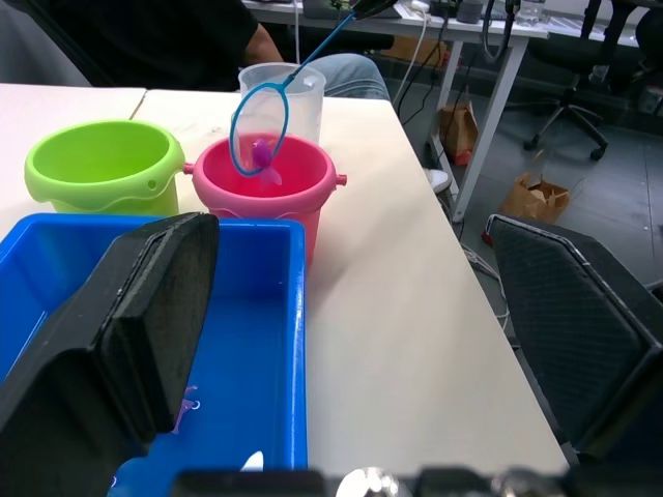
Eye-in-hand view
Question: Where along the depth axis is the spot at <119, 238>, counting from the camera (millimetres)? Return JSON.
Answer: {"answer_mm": 70}

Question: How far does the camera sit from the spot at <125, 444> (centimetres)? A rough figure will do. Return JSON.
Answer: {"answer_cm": 6}

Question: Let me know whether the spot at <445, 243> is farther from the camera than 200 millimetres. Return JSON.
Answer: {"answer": true}

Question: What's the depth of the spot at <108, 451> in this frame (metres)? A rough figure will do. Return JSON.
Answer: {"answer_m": 0.06}

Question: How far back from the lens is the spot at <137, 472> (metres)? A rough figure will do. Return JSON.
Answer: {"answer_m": 0.15}

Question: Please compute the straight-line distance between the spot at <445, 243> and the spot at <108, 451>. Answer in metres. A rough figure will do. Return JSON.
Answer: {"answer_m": 0.35}

